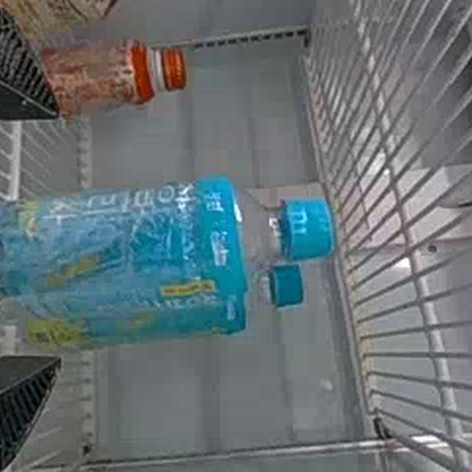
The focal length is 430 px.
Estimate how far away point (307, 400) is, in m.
0.444
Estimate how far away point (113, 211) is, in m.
0.199
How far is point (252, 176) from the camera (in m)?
0.511
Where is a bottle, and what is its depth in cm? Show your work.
Location: (107, 73)
Endpoints: (109, 41), (122, 105)
Size in pixels = sqrt((122 - 109)**2 + (105 - 41)**2) = 65 px
Real size ~ 5.5 cm
Distance from the camera = focal length * real size / size in pixels = 430 * 5.5 / 65 = 36.4 cm
